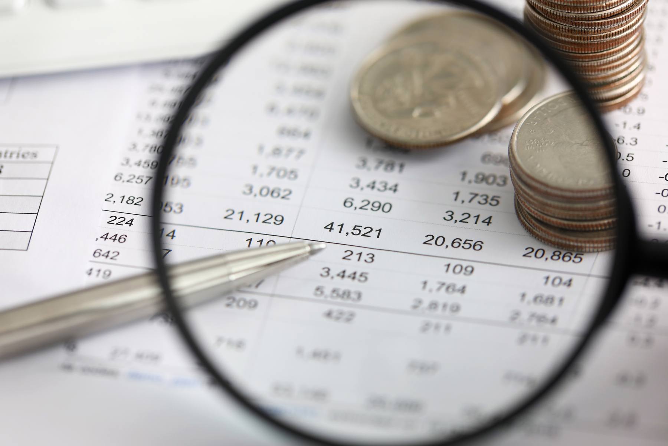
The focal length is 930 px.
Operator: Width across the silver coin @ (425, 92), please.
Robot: 24 millimeters.
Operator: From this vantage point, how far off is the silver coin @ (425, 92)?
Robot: 151 millimeters.
